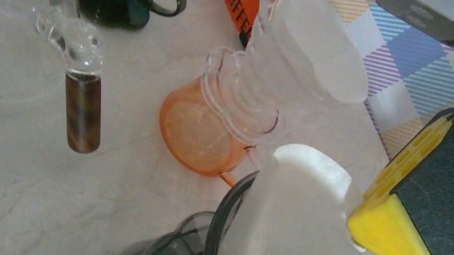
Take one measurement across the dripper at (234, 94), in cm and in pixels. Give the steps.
Real span ≈ 19.0 cm
Opposite edges: (164, 140), (343, 25)
Span in the image = √((343 - 164)² + (140 - 25)²) = 213 px
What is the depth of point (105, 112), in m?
0.29
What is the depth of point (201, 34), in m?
0.41
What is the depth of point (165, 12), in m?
0.32
